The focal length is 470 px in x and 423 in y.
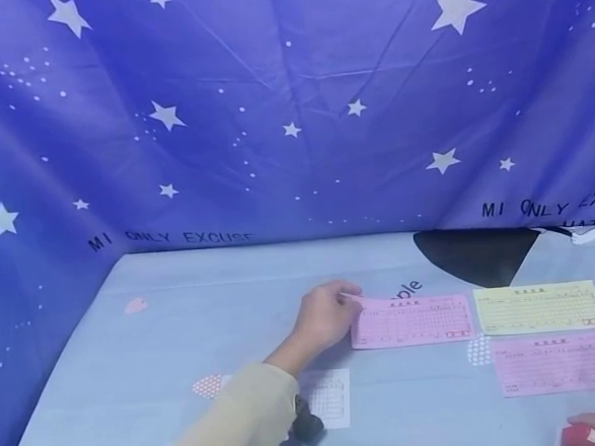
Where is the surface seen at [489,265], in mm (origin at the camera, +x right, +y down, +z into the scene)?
(282, 68, 661)

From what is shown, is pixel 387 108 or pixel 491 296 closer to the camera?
pixel 387 108

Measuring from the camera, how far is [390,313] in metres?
0.632

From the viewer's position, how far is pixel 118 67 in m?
0.582

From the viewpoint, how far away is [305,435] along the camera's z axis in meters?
0.516

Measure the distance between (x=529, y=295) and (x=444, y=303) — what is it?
0.118 meters

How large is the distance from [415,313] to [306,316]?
0.162 m

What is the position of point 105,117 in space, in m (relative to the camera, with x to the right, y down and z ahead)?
(-0.233, -0.141, 0.645)

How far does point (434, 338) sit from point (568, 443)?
22.0 cm

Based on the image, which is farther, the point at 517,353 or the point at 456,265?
the point at 456,265

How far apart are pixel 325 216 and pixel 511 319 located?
12.08 inches

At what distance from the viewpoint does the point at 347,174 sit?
0.626 metres

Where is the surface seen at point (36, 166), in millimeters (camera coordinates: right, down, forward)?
(-334, -77, 685)

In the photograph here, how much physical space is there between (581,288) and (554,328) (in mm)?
87

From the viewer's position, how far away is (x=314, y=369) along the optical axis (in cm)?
59.4

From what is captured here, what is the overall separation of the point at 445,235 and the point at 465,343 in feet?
0.675

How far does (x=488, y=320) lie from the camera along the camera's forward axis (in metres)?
0.591

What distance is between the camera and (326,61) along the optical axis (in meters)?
0.505

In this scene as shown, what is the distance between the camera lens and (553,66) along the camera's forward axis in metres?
0.541

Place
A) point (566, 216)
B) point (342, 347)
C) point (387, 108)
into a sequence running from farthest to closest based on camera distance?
point (566, 216) > point (342, 347) > point (387, 108)

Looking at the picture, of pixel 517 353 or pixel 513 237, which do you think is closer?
pixel 517 353

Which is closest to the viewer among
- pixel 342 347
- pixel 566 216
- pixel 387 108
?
pixel 387 108

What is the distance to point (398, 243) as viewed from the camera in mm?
722
